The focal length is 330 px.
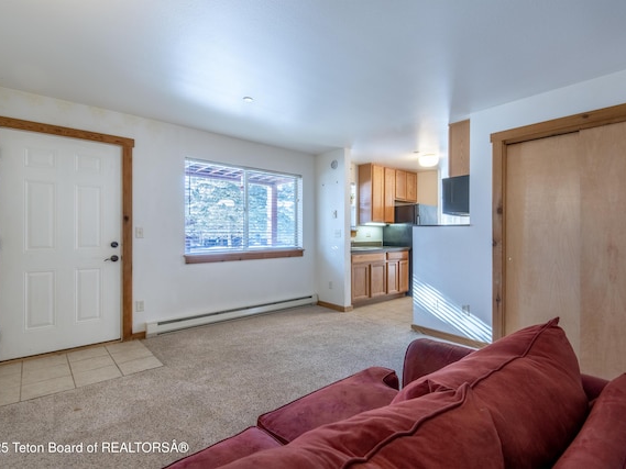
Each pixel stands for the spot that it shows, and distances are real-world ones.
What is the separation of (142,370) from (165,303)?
1.08 metres

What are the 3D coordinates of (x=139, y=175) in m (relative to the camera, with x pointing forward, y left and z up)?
(3.58, 1.87, 0.64)

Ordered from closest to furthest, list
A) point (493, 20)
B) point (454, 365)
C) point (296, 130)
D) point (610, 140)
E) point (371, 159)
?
point (454, 365) → point (493, 20) → point (610, 140) → point (296, 130) → point (371, 159)

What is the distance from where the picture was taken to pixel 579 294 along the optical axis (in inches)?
103

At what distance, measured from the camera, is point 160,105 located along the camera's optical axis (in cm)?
323

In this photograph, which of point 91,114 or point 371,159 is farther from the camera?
point 371,159

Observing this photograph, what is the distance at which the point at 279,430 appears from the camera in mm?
1157

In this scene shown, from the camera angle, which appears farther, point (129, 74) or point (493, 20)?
point (129, 74)

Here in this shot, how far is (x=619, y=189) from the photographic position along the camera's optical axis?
2.41 m

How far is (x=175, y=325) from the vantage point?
3.78 m

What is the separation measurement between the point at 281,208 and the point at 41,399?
3.29 m

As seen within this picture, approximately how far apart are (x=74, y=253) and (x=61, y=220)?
1.08 ft

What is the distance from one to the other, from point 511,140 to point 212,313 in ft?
12.3

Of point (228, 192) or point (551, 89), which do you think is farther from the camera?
point (228, 192)

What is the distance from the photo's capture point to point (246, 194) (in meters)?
4.43

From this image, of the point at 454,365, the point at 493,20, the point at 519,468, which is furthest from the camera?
the point at 493,20

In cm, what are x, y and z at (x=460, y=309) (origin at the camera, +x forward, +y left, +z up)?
(345, -156, -79)

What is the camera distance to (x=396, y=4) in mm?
1751

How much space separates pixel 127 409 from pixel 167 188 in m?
2.35

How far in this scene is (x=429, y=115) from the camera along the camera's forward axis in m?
3.39

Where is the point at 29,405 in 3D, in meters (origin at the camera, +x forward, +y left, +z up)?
(2.21, 1.87, -1.13)

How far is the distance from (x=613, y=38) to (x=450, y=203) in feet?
6.14

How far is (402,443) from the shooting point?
0.52 meters
